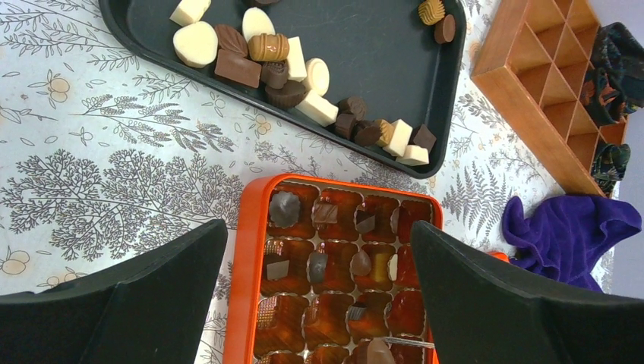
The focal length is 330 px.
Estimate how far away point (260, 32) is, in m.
0.272
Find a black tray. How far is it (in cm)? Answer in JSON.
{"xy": [392, 68], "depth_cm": 36.9}
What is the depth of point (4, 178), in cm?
20.2
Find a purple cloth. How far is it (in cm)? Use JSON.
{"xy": [578, 225], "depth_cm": 51.2}
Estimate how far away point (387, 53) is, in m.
0.367
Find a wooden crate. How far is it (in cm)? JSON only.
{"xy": [533, 64], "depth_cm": 47.4}
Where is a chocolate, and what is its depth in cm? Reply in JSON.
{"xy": [235, 68], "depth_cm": 26.1}
